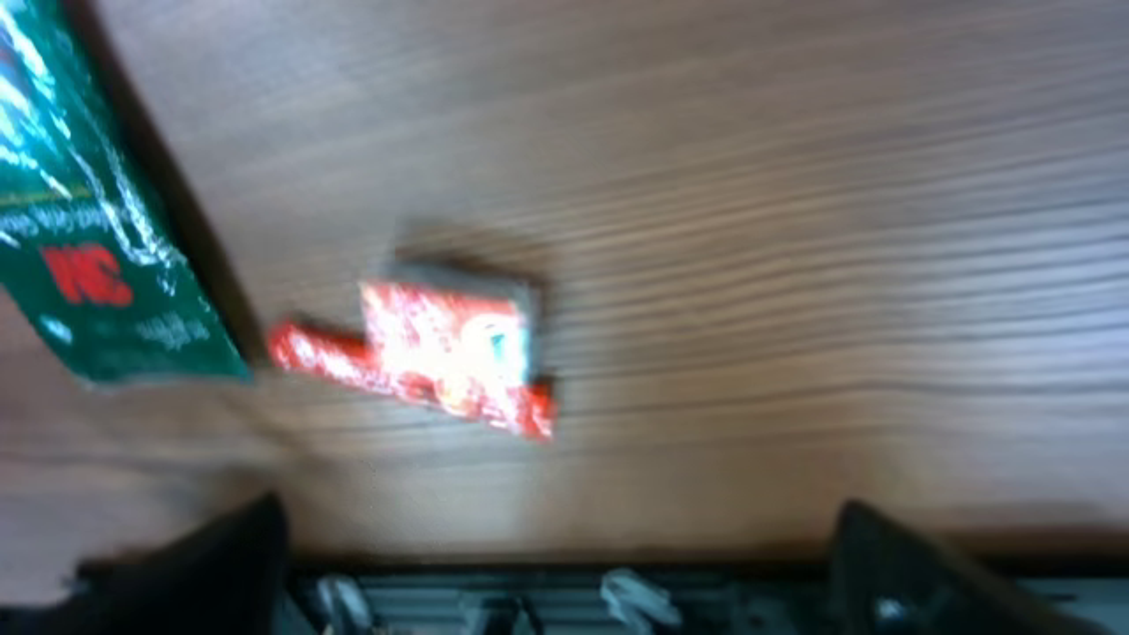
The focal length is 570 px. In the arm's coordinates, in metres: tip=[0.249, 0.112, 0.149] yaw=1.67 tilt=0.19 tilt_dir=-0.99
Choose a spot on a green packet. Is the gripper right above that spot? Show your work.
Green packet: pixel (99, 279)
Where the gripper would land: (630, 206)
Error right in the picture ≈ -0.265 m
Error up in the picture ≈ -0.052 m
Picture right, in the arm's axes = (cos(yaw), sin(yaw)) = (cos(1.67), sin(1.67)) = (-0.099, 0.995)
Picture up, in the arm's axes = (-sin(yaw), cos(yaw)) = (-0.995, -0.099)
Move = error right * picture right + error up * picture up = -0.265 * (-0.099, 0.995) + (-0.052) * (-0.995, -0.099) = (0.078, -0.259) m
Target = tip + move = (0.249, 0.112) + (0.078, -0.259) = (0.327, -0.147) m
Distance to move = sqrt(0.078^2 + (-0.259)^2) = 0.270 m
Lined up (within 0.02 m)? 0.270 >= 0.02, so no
